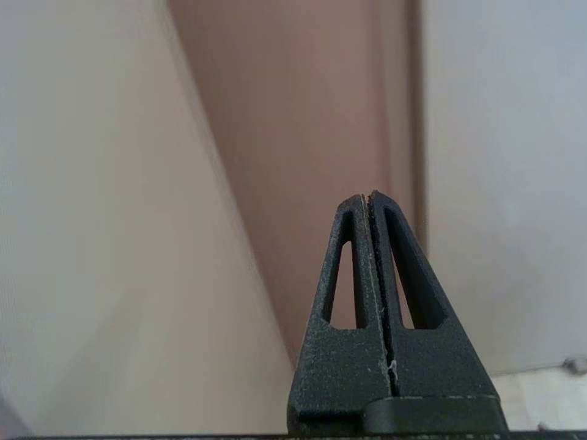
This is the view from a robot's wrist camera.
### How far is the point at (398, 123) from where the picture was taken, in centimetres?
It's 56.2 cm away.

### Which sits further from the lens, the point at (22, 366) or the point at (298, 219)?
The point at (298, 219) is further.

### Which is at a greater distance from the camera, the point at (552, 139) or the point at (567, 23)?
It's the point at (552, 139).

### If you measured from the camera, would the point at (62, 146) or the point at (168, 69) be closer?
The point at (62, 146) sits closer.

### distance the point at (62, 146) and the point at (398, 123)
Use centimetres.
That's roughly 43.1 cm.

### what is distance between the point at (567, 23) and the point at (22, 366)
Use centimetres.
approx 59.9 cm

